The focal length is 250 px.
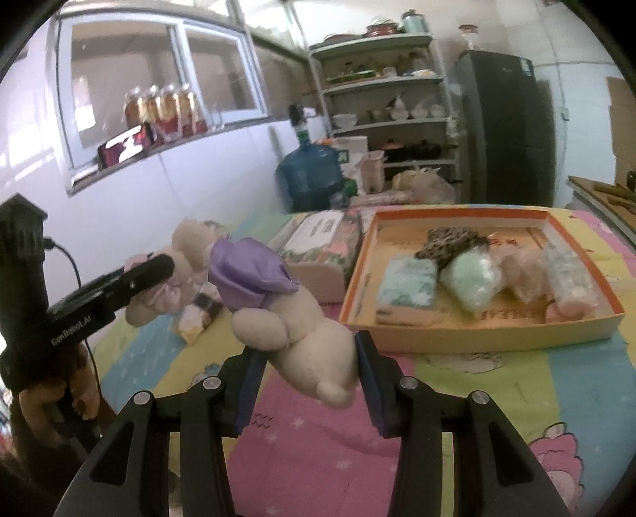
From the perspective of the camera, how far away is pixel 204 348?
0.824ft

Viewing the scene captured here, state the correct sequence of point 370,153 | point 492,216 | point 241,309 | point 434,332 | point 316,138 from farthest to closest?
point 316,138 → point 370,153 → point 492,216 → point 434,332 → point 241,309

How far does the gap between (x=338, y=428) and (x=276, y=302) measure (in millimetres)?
112

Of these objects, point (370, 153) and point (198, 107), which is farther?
point (370, 153)

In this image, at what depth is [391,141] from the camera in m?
1.779

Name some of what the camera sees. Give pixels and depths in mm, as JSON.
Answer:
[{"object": "orange-rimmed tray", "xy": [497, 338], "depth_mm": 143}, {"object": "small packet", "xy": [191, 322], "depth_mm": 256}, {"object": "floral tissue box", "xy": [322, 247], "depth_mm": 251}, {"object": "purple dress", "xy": [250, 273], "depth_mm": 96}]

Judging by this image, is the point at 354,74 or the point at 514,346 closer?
the point at 514,346

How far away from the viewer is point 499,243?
261 millimetres

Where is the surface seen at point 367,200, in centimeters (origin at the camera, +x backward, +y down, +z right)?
(-98.2, -29.7, 22.6)

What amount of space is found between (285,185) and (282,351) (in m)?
1.071

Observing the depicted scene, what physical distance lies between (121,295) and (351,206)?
3.204 feet

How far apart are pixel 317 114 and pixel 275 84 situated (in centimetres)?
44.5

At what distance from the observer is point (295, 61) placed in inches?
60.62

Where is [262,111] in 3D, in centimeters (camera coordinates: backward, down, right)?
(-106.7, -83.5, -26.7)

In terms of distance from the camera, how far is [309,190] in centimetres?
102.6

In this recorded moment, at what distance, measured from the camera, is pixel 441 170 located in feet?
5.596

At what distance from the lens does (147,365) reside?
24.4cm

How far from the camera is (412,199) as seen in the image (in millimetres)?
942
